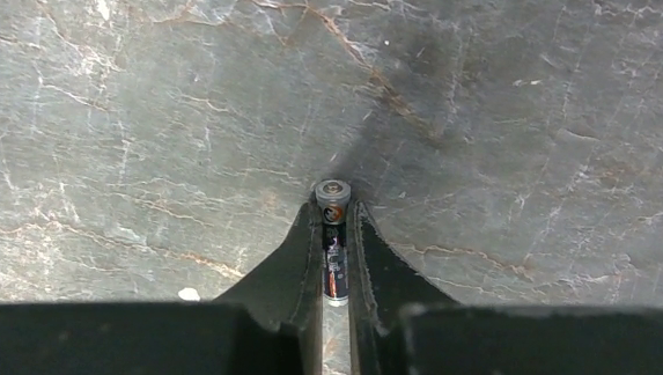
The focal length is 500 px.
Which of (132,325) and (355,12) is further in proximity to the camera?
(355,12)

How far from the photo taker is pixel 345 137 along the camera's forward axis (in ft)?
0.46

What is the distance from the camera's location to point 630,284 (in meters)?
0.17

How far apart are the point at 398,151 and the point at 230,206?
5.3 cm

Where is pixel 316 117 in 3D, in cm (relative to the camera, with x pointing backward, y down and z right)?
(-13.8, -1.9, -0.4)

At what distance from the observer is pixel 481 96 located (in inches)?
5.28

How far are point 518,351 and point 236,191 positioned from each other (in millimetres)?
125

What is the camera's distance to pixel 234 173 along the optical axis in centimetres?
14.7

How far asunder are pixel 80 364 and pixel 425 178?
0.407 ft

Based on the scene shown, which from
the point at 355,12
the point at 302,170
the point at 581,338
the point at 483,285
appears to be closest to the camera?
the point at 581,338

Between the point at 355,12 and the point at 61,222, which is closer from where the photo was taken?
the point at 355,12

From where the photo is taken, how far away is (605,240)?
0.525 ft

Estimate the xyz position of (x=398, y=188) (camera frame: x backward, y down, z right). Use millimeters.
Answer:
(-150, 0, 20)

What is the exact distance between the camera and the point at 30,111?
0.451ft

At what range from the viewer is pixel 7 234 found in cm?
16.0

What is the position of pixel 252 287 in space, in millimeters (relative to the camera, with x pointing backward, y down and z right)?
(-85, 17, -13)

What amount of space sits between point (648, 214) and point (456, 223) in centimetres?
6.0

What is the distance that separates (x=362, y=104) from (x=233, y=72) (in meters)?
0.04

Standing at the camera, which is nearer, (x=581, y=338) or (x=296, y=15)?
(x=581, y=338)

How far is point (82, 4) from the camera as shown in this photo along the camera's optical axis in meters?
0.12

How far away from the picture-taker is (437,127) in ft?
0.46

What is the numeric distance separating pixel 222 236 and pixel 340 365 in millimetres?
71

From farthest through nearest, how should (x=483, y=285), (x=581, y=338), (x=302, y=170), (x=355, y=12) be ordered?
(x=483, y=285) > (x=302, y=170) > (x=355, y=12) > (x=581, y=338)
